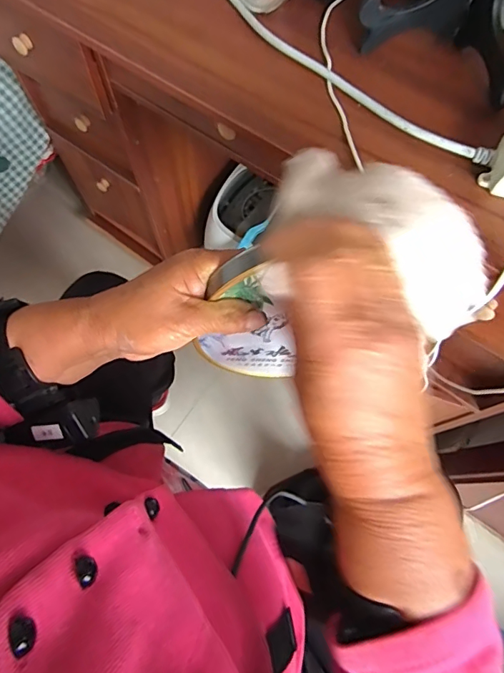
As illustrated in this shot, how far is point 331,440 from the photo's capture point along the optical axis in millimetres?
236

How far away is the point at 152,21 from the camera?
0.446 metres

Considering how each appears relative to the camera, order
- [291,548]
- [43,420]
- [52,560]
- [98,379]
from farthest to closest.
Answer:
[98,379] > [43,420] > [291,548] > [52,560]

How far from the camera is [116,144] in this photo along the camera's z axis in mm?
755

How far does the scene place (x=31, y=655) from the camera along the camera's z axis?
188mm

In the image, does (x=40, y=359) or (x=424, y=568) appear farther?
(x=40, y=359)

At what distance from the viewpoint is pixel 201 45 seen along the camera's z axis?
1.429ft

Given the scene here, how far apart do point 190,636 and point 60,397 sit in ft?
0.591

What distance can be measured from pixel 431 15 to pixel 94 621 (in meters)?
0.507

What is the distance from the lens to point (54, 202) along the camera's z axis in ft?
3.930

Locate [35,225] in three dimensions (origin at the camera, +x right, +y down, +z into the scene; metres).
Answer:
(-0.584, -0.298, 1.199)

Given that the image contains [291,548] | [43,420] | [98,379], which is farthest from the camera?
[98,379]

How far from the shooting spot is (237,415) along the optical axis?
1.033 meters

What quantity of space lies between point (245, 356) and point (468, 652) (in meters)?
0.231

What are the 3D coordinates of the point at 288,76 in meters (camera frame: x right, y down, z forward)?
(0.033, -0.243, 0.428)

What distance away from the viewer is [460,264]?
0.304 meters

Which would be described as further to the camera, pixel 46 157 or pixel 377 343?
pixel 46 157

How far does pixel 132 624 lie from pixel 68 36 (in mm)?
547

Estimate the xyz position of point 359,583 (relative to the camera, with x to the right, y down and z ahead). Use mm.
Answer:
(53, 124, 245)

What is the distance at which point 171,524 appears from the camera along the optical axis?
33.1cm

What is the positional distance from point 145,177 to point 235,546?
2.024 ft

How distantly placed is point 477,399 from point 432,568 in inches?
19.57

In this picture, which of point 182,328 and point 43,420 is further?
point 43,420
